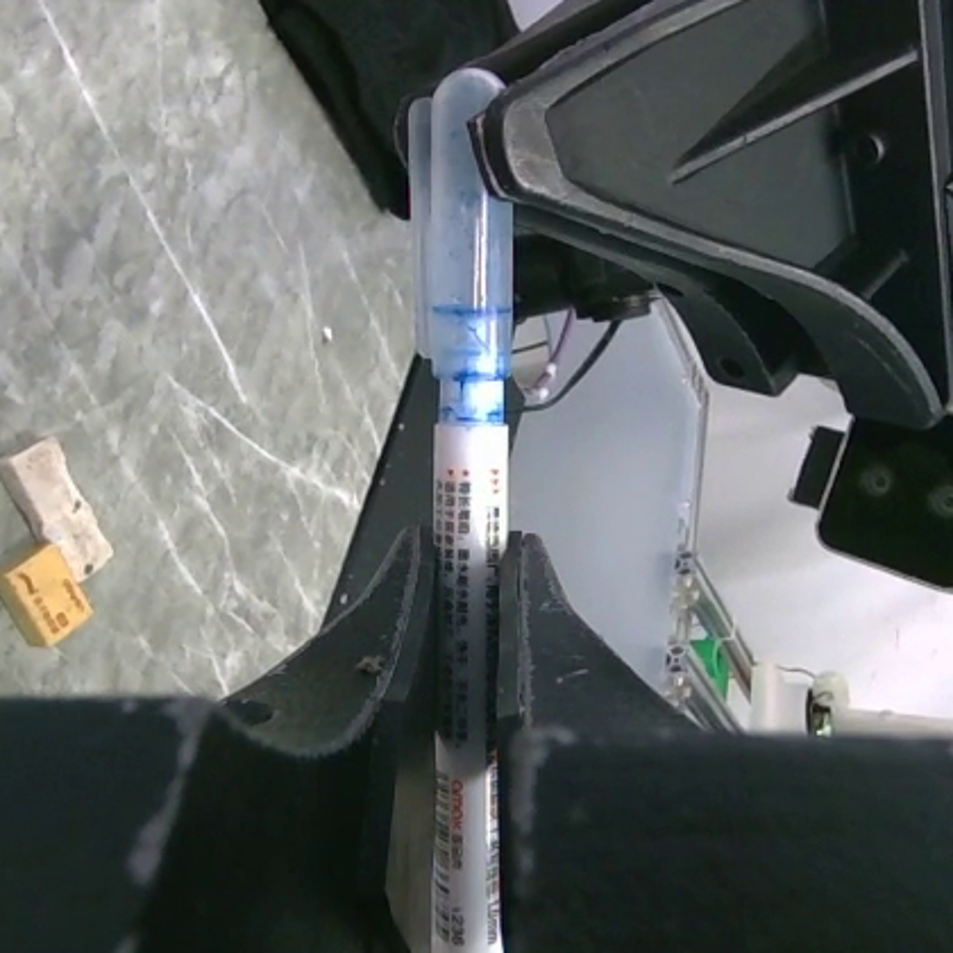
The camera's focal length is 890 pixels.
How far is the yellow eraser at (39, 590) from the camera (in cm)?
33.0
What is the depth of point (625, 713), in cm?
7.8
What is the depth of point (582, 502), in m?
0.799
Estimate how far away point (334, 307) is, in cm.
51.9
